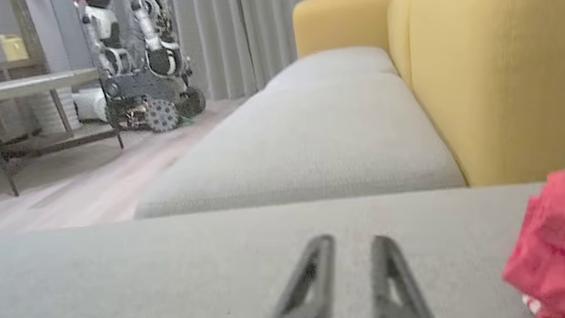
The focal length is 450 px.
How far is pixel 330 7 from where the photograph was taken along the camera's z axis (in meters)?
2.893

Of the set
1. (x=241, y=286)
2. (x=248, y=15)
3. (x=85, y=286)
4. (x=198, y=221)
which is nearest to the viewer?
(x=241, y=286)

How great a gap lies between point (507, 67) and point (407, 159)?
0.215m

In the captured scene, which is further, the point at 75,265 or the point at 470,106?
the point at 470,106

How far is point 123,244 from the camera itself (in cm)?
49.9

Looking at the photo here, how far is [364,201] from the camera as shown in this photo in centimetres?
51.1

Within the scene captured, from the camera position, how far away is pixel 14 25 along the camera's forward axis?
3558 mm

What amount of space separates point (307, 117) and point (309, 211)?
0.542m

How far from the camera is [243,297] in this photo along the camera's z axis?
34.9 cm

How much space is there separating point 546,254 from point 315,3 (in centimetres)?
290.6

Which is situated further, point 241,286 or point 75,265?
point 75,265

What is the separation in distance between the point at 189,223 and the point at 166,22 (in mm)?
2830

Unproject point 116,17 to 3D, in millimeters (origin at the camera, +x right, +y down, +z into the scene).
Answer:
(-1306, -1117, 3964)

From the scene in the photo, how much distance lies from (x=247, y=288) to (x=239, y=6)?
3724 mm

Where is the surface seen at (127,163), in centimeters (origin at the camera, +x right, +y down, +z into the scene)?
(-77.3, 3.1, 242.0)

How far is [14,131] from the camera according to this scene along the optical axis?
323.5cm

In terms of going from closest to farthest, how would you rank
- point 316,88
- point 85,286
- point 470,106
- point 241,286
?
point 241,286 → point 85,286 → point 470,106 → point 316,88

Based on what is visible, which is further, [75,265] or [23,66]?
[23,66]

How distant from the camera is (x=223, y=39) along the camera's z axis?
3918 mm

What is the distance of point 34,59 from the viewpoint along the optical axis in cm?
322.6

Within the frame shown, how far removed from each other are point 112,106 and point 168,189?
2.660 m

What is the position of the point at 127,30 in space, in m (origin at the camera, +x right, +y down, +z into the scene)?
(-1.240, -1.033, 4.014)

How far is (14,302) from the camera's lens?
417 millimetres
